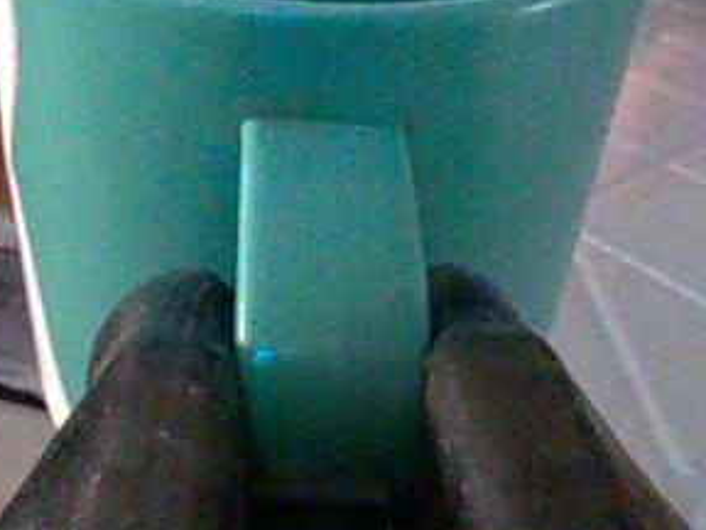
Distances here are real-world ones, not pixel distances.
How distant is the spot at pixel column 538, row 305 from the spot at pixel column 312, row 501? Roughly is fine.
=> 6 centimetres
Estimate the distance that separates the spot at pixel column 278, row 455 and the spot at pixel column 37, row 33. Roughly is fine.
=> 5 centimetres
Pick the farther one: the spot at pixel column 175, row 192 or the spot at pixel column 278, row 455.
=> the spot at pixel column 175, row 192
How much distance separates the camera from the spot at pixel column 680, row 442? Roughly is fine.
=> 29 centimetres
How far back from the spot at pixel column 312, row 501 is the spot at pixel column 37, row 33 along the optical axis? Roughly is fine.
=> 2 centimetres
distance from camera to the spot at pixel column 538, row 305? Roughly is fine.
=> 14 centimetres
